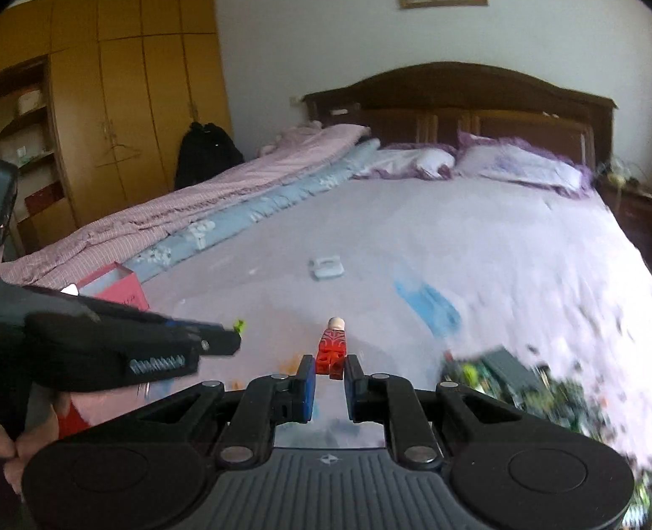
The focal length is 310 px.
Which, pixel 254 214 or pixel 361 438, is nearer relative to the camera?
pixel 361 438

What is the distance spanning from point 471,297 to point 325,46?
219.5 centimetres

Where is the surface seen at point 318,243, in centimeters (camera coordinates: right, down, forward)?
(-1.9, -5.8, 83.4)

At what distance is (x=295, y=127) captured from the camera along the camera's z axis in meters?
2.136

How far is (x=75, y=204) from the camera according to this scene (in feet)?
5.540

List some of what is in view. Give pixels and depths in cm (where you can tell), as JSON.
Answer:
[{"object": "pink box", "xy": [116, 285], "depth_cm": 55.8}, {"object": "red minifigure", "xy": [333, 346], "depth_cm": 14.9}, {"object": "green brick", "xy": [239, 325]}]

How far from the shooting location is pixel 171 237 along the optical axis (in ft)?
2.918

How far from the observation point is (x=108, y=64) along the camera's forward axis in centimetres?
159.2

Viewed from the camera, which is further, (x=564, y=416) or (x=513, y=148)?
(x=513, y=148)

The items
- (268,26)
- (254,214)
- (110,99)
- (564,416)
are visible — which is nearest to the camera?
(564,416)

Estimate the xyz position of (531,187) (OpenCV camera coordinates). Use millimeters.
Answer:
(936, -372, 1186)

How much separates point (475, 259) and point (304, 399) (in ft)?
2.138

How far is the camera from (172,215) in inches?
35.21

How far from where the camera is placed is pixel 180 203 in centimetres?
93.2

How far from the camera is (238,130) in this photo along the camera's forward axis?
269.1cm

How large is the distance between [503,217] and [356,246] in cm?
49.9

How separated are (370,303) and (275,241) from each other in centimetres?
44.5

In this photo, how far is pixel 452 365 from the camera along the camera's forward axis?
366mm
